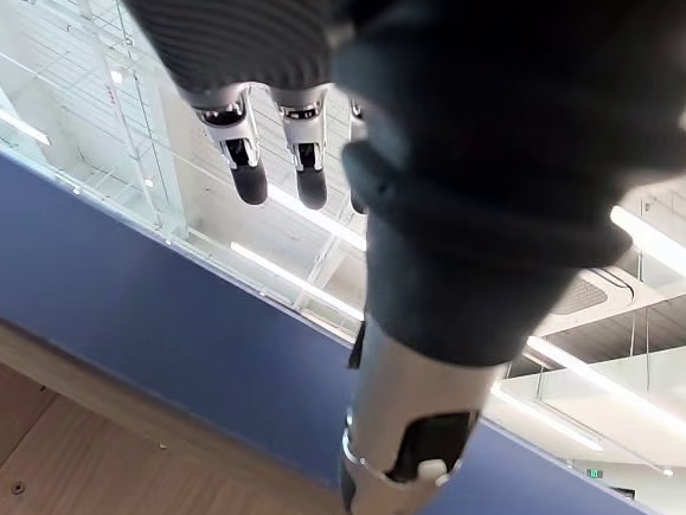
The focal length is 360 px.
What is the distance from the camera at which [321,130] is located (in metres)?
0.155

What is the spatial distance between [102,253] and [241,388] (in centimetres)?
6.2

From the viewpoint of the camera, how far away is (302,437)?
11.4 centimetres

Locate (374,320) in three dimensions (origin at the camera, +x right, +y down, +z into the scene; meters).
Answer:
(0.006, 0.012, 0.066)

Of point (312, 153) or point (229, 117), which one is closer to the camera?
point (229, 117)

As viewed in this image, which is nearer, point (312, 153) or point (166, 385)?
point (166, 385)

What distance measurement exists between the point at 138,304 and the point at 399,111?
10.9cm

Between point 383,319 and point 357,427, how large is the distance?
1.26 inches

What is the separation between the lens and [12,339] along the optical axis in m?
0.112

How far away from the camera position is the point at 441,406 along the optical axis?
6.5 cm

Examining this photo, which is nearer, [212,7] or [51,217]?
[212,7]

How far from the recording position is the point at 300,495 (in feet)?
0.396

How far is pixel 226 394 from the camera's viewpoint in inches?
4.46

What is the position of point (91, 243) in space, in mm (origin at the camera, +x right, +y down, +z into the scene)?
(-80, -4, 118)

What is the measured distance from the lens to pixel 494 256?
0.050 metres

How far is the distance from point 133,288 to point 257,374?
0.050 metres

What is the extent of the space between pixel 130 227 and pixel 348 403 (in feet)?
0.300

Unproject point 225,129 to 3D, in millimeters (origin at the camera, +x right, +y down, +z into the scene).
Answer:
(-41, -45, 131)

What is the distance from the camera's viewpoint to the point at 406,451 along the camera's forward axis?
72 mm

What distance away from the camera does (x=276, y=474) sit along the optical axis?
0.112 metres

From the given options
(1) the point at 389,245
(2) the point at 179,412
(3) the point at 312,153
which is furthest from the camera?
(3) the point at 312,153

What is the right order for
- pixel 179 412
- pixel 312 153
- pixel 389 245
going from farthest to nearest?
pixel 312 153
pixel 179 412
pixel 389 245
